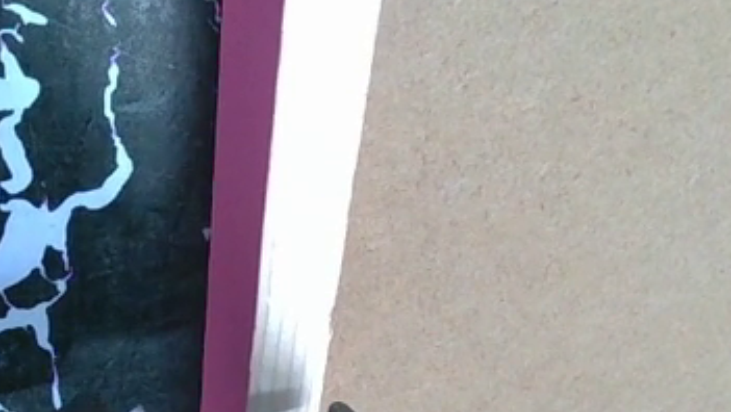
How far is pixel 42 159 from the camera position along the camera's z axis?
12.8 centimetres

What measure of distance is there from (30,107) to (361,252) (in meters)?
0.061

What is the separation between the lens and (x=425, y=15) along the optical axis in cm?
13.9

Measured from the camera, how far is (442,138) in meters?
0.153

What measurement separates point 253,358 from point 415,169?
4.1 centimetres

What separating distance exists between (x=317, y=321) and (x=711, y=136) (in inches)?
3.43

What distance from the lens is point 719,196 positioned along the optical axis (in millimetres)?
199

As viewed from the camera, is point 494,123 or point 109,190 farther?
point 494,123

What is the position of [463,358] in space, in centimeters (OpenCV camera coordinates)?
(1.9, 3.1, 18.5)

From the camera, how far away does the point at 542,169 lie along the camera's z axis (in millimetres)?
168

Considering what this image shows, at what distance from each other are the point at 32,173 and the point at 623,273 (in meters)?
0.124

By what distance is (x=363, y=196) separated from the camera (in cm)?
15.0

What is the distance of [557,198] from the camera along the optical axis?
17.4 cm

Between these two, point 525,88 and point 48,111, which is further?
point 525,88

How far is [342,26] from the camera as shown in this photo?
0.423 feet

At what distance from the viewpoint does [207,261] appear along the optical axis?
6.02 inches

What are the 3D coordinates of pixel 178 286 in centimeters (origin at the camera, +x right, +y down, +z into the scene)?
(-3.2, 1.4, 15.2)

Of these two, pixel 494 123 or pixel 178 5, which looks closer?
pixel 178 5

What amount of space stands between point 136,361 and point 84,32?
6.1 centimetres

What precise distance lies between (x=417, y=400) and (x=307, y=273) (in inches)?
2.02

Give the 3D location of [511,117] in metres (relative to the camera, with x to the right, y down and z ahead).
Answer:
(0.023, -0.014, 0.158)
